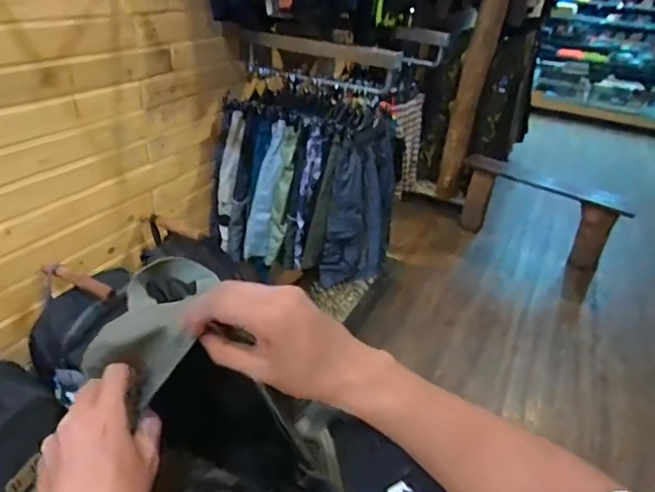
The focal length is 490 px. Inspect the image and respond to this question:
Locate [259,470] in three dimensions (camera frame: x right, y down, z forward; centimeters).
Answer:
(-8.0, 26.2, 57.1)

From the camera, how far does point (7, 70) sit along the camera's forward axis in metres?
0.924

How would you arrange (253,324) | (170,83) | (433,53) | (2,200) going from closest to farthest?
1. (253,324)
2. (2,200)
3. (170,83)
4. (433,53)

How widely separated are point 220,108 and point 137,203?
1.352 feet

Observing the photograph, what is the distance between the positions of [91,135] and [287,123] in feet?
1.786

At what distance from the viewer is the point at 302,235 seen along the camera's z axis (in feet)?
4.821

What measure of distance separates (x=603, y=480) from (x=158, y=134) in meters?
1.249

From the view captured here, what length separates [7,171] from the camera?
979mm

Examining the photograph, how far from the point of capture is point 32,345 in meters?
1.030

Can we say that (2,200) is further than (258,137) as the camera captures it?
No

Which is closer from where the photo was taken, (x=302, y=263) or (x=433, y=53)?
(x=302, y=263)

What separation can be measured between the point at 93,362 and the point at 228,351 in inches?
5.67

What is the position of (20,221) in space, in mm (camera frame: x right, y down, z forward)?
(-651, -52, 1030)

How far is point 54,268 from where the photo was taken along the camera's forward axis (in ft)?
3.690

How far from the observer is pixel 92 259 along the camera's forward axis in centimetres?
122.5

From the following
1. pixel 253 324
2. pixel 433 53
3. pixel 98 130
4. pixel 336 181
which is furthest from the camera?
pixel 433 53

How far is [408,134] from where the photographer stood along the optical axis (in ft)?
7.015

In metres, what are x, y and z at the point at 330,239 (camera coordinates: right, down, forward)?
(0.007, -0.020, 1.497)

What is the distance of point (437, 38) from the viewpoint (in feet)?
5.888

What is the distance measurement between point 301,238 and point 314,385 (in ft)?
3.677

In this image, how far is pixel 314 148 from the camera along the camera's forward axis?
1418 mm

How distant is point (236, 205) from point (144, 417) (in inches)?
47.04

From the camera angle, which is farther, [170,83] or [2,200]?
[170,83]
